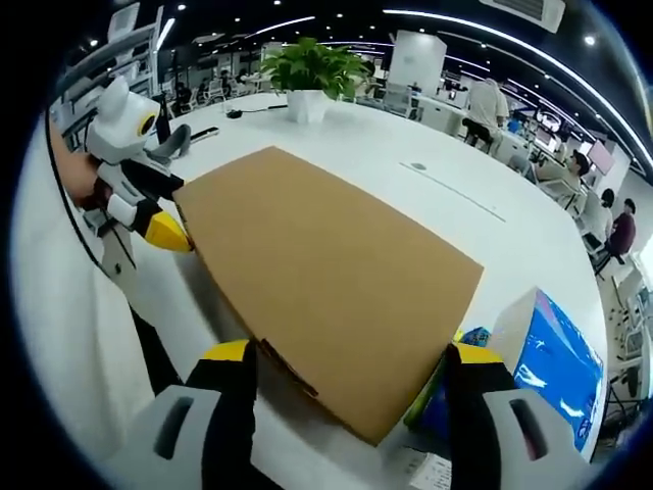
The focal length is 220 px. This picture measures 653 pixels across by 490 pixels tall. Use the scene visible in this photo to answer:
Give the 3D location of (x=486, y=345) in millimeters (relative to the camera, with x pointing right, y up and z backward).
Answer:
(118, -80, -136)

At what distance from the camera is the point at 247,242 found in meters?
0.148

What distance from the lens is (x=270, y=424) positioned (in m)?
0.133

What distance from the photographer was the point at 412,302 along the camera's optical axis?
0.118 metres

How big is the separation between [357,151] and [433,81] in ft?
16.932

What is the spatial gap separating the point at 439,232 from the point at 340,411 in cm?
31.0

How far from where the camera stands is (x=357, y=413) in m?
0.077

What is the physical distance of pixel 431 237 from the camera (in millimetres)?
154

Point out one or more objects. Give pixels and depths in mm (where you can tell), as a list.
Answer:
- white paper label (430, 473)
- potted green plant (307, 71): 487 mm

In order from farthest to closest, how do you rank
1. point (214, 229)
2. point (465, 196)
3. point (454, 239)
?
point (465, 196) > point (454, 239) > point (214, 229)

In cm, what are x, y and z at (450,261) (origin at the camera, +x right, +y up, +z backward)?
(7.6, -0.9, -14.0)

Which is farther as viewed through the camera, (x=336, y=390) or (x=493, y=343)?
(x=493, y=343)

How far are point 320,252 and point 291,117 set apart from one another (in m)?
0.747

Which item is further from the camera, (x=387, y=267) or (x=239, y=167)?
(x=239, y=167)

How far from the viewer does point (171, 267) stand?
223mm

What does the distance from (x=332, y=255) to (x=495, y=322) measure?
0.793 ft

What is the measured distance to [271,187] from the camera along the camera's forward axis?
0.196 m

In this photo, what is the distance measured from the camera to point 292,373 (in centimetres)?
9.0
